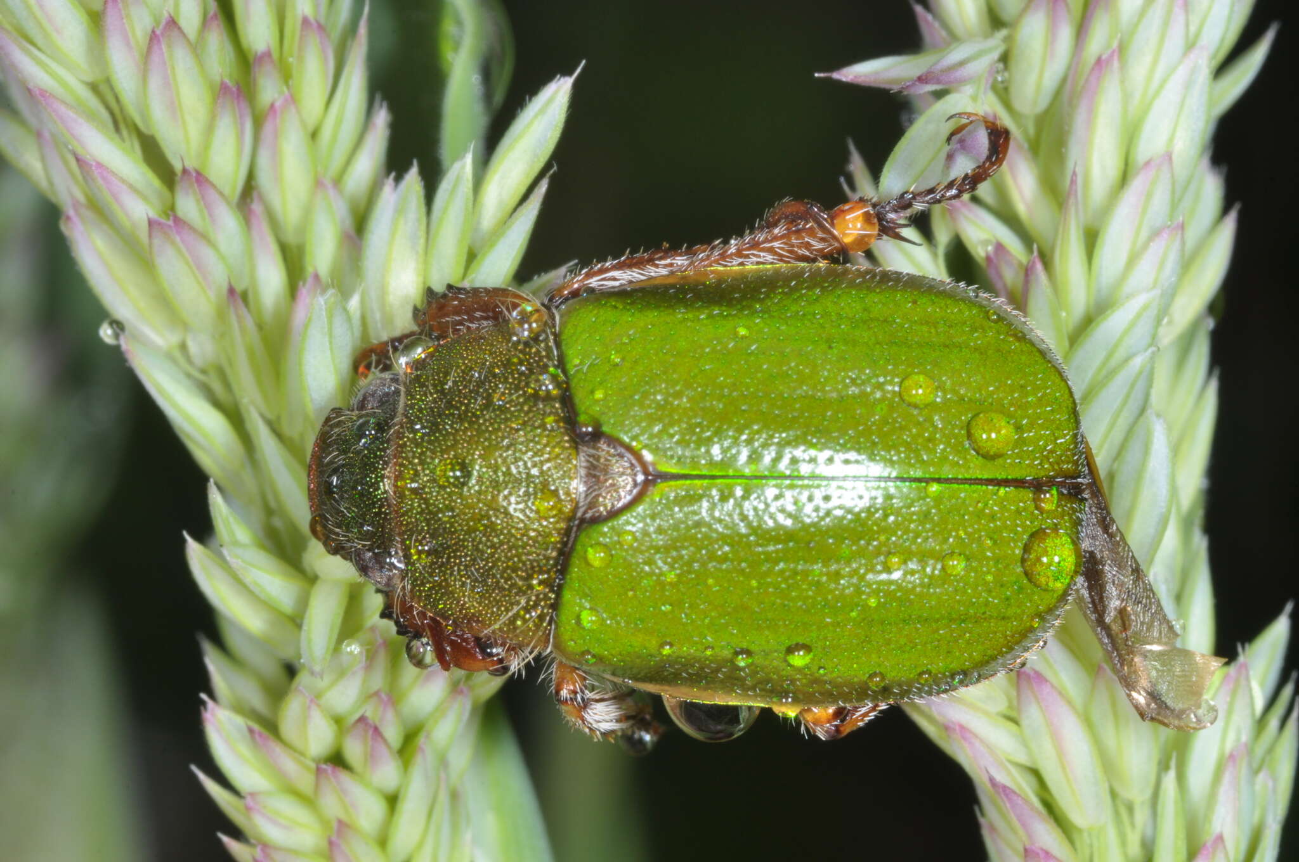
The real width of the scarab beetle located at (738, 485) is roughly 1.1 cm.
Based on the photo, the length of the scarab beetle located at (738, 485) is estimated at 1.6 cm.
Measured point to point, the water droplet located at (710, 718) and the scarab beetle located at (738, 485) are 0.6 cm apart.
